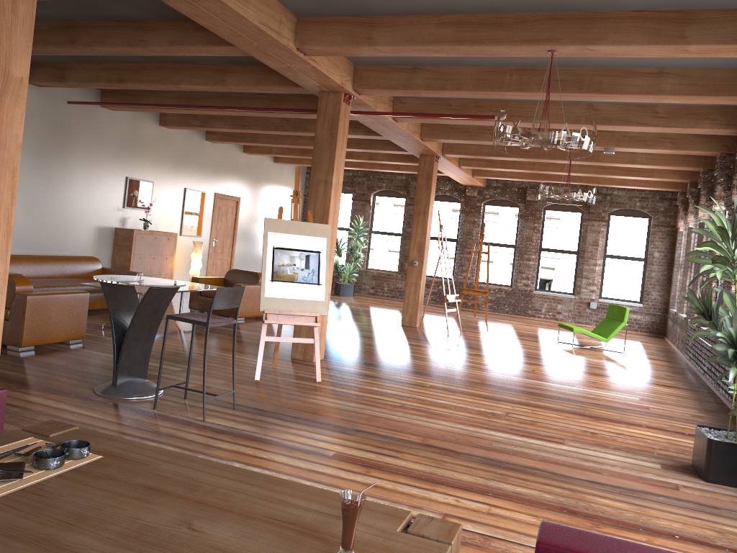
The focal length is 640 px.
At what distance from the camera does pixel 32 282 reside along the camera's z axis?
27.7 feet

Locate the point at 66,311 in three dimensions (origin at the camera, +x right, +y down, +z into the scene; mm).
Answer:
(-3157, 673, 6666)

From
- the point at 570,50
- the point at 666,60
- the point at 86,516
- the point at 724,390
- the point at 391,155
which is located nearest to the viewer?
the point at 86,516

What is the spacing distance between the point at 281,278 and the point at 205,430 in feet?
7.07

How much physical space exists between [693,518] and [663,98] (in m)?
3.98

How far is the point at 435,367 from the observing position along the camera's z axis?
25.4 ft

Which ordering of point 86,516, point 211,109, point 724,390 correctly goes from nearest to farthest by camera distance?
1. point 86,516
2. point 724,390
3. point 211,109

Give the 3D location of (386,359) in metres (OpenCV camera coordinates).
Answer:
(0.23, 1.40, 7.93)

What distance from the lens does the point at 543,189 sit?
9.12 m

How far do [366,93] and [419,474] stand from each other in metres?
4.61

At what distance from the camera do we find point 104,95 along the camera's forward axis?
10.2 meters

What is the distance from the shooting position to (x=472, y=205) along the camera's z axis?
15.9 meters

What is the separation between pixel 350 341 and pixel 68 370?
4.13m

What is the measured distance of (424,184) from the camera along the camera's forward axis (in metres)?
11.4

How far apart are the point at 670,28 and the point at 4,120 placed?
4.47m

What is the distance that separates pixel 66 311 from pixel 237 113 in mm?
4067

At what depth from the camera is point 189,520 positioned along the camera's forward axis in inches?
74.5

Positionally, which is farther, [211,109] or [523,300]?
[523,300]

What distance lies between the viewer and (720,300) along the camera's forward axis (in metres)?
4.66

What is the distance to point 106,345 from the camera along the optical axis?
697cm

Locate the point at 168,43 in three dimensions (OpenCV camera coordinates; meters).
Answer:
(-1.96, -2.00, 6.26)

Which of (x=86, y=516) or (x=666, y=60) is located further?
(x=666, y=60)

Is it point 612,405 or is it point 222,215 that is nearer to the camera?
point 612,405
